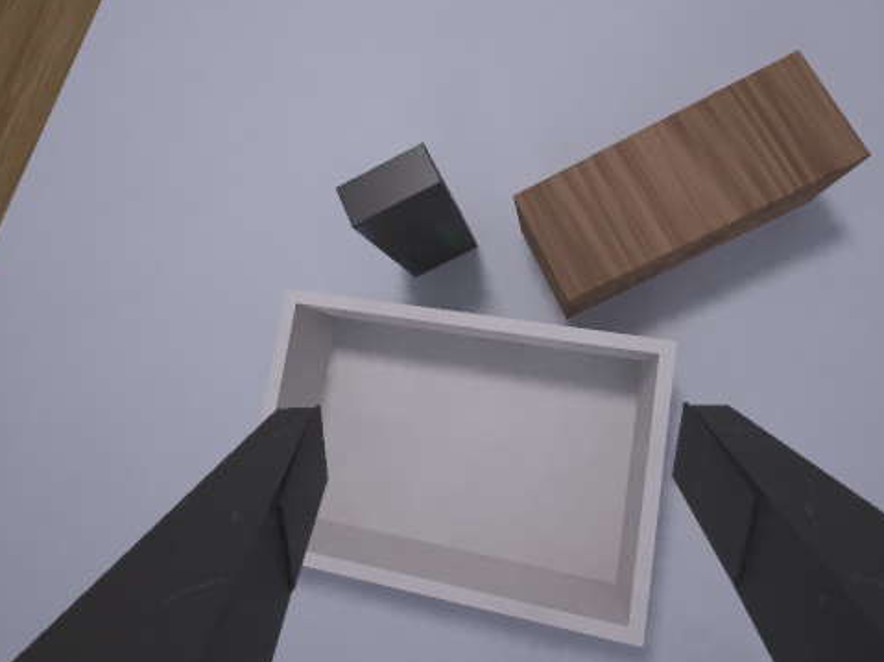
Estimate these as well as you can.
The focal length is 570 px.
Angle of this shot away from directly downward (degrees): 13 deg
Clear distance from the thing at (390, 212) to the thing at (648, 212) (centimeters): 3.4 cm
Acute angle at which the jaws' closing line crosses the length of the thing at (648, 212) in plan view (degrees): 25 deg
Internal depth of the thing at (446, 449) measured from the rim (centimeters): 7.1 cm
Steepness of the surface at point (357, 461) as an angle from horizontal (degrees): 0 deg
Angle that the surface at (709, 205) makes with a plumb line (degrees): 90 deg
